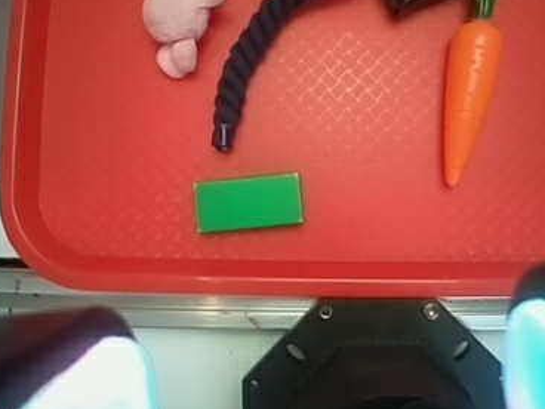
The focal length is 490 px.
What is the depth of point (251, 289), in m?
0.267
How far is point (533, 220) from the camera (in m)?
0.282
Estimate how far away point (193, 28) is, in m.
0.268
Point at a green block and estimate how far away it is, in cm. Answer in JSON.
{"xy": [249, 203], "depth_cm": 27.3}
